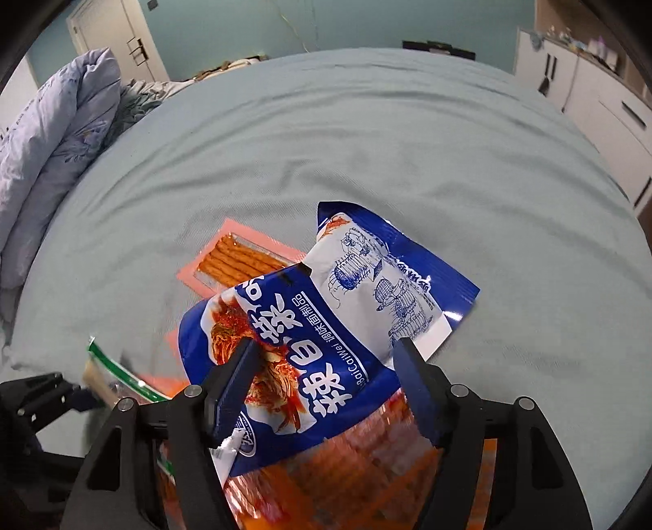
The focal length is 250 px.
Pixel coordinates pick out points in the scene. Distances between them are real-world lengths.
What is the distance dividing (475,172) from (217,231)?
0.249 metres

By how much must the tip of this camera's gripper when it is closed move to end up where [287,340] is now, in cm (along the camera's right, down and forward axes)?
(-2.1, -0.4, -0.1)

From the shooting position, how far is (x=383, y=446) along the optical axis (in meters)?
0.113

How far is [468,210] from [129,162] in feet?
1.882

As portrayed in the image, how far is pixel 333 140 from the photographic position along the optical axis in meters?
0.246

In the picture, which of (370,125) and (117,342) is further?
(370,125)

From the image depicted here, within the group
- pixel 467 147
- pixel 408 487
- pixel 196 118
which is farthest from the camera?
pixel 196 118

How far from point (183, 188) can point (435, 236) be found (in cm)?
27.1

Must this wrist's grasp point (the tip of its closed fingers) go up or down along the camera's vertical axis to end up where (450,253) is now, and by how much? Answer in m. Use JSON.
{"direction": "up", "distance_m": 0.054}

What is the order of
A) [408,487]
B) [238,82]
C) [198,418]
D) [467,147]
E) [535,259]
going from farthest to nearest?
1. [238,82]
2. [467,147]
3. [535,259]
4. [408,487]
5. [198,418]

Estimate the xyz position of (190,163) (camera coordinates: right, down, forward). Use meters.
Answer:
(-0.181, -0.154, 0.278)

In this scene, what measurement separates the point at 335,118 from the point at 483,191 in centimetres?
19.8

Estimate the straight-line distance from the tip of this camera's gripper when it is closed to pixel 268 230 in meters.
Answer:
0.111

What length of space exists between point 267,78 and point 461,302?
1.893ft

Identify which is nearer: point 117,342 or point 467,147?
point 117,342

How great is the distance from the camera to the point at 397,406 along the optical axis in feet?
0.400

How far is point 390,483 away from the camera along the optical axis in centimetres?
10.1

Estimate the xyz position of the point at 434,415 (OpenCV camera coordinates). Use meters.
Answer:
(0.034, 0.043, 0.066)

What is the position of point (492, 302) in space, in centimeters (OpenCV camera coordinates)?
(11.2, 1.6, 14.2)

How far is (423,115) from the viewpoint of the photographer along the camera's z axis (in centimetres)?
25.6

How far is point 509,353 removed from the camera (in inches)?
4.90

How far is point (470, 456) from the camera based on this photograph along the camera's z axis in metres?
0.042

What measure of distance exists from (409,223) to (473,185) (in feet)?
0.279

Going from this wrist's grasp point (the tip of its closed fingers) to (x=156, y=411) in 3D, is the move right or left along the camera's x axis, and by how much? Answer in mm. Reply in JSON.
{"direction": "left", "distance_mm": 59}

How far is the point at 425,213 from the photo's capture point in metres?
0.182

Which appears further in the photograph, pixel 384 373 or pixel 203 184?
pixel 203 184

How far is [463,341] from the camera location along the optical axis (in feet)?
0.442
